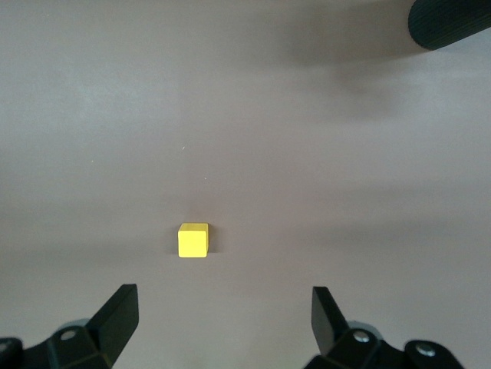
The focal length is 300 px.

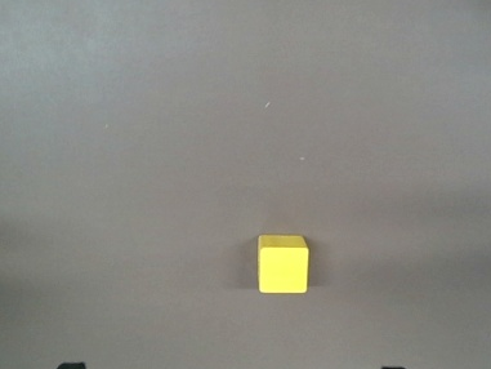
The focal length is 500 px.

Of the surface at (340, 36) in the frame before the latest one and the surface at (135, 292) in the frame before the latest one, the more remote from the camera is the surface at (340, 36) in the frame before the latest one.
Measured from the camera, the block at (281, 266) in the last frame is 513 mm away.
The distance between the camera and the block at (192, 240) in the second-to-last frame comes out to 525 mm.
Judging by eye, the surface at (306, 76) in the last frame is 522 mm from the camera.
